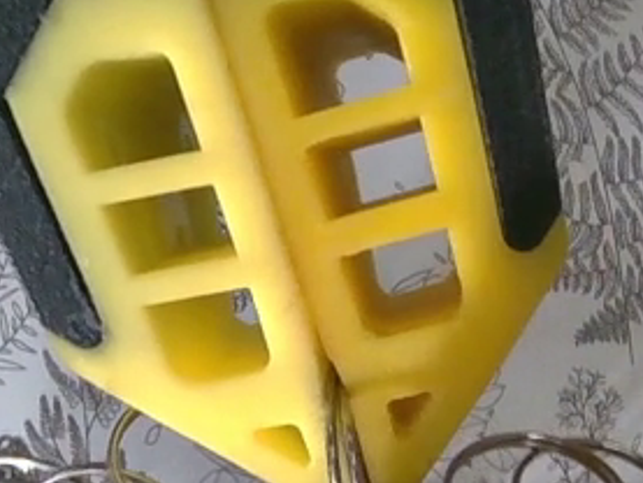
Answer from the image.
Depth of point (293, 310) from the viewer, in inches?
3.4 in, roughly.
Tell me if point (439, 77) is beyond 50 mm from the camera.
Yes
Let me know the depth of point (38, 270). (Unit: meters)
Somewhere near 0.087 m.
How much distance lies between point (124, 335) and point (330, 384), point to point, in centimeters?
Just about 2.1 cm.
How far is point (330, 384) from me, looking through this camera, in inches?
3.6 in, roughly.
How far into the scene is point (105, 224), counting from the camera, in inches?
The camera is 3.3 in from point (105, 224).
